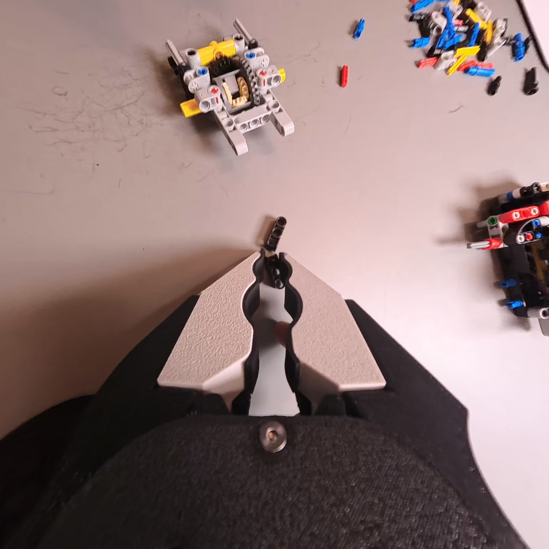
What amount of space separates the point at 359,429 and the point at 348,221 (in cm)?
14.4

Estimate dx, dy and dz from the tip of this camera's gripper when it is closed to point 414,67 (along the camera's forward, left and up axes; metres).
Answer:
(0.037, -0.115, 0.156)

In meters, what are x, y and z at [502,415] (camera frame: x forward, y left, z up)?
(0.170, -0.168, -0.103)

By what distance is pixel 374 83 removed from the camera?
0.183m

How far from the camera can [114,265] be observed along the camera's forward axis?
0.145m

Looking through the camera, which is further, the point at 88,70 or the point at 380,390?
the point at 88,70

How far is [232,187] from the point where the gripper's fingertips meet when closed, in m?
0.055

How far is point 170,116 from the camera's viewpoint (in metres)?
0.159

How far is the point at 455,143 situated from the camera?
7.42 inches

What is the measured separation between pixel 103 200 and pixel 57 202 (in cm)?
2.6

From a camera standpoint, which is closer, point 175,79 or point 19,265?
point 19,265

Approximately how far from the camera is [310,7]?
18.2 centimetres

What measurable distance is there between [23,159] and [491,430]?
36.4cm

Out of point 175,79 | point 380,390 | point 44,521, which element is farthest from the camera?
point 175,79

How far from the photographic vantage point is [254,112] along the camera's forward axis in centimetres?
14.5

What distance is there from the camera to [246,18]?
173mm

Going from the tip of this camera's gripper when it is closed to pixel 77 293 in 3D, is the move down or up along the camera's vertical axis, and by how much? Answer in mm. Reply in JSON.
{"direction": "down", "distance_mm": 26}

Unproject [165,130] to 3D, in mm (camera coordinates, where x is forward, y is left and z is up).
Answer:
(157, 74, 98)

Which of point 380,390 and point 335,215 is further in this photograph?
point 335,215

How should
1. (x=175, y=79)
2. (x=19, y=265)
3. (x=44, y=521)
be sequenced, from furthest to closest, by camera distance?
(x=175, y=79), (x=19, y=265), (x=44, y=521)

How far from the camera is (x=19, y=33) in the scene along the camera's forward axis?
150mm

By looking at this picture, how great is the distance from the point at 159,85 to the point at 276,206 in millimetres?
116

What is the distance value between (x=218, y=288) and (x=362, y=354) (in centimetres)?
6.2

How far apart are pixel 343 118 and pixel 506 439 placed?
266mm

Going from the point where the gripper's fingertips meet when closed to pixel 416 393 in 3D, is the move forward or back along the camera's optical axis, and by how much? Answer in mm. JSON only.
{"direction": "back", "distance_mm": 91}

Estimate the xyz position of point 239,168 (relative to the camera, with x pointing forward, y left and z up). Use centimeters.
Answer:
(16.2, 2.5, 7.5)

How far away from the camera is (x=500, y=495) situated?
163mm
